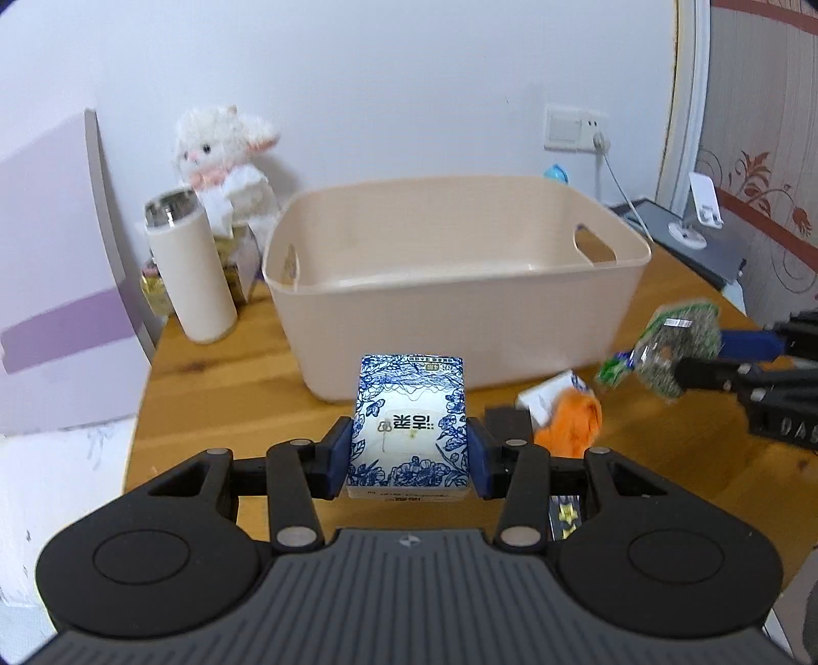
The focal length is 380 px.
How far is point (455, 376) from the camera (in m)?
0.15
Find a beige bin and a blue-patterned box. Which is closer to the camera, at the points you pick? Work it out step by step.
Beige bin: pixel (484, 287), depth ≈ 22.6 cm
Blue-patterned box: pixel (410, 409), depth ≈ 14.4 cm
Compare the depths: 14.4 < 22.6
Closer to the camera: blue-patterned box
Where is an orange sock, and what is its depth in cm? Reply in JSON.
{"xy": [575, 425], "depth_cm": 23.4}
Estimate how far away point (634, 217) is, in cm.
67.7
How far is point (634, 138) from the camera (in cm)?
68.2
